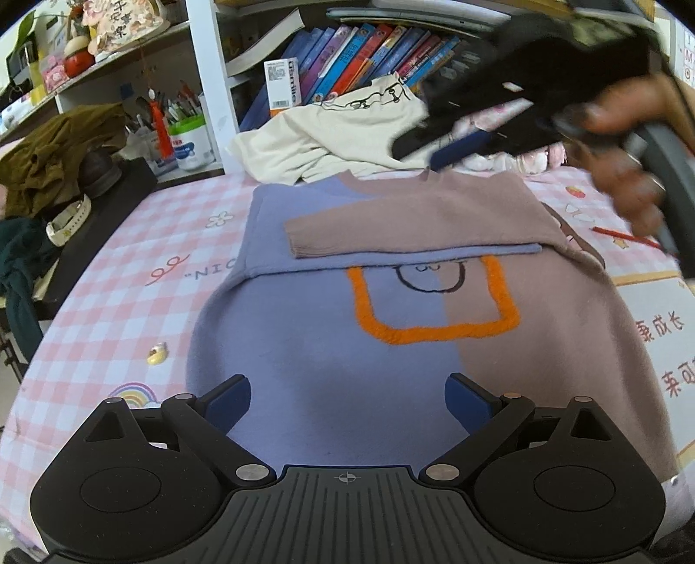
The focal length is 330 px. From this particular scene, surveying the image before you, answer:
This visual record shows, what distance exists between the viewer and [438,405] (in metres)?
0.197

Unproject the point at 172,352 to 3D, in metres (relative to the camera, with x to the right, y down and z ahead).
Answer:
(-0.153, 0.046, 0.251)

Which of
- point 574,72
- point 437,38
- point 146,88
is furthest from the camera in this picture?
point 146,88

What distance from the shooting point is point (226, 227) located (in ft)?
1.279

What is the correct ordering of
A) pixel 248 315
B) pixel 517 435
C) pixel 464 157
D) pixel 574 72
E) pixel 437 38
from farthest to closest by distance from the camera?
pixel 437 38
pixel 248 315
pixel 464 157
pixel 574 72
pixel 517 435

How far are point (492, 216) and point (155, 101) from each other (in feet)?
1.898

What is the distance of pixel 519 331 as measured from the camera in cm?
23.1

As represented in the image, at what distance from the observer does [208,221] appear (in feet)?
1.331

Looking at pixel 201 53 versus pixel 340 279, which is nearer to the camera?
pixel 340 279

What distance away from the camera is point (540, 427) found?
7.9 centimetres

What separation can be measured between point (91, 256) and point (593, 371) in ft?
2.036

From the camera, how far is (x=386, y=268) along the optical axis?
294 millimetres

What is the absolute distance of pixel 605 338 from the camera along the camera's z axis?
8.49 inches

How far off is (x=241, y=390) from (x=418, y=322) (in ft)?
0.518

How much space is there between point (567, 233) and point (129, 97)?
3.363 ft

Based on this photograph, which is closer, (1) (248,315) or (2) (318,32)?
(1) (248,315)

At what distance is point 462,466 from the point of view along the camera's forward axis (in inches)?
2.42

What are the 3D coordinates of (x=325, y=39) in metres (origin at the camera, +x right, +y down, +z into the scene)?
(-0.040, -0.456, 0.433)

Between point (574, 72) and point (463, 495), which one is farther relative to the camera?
point (574, 72)

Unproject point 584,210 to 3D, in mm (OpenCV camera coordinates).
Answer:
(348, -132, 375)

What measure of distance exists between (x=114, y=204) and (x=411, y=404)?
1.788ft

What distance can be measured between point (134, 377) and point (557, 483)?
29.6cm

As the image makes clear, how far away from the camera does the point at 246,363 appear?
0.232m
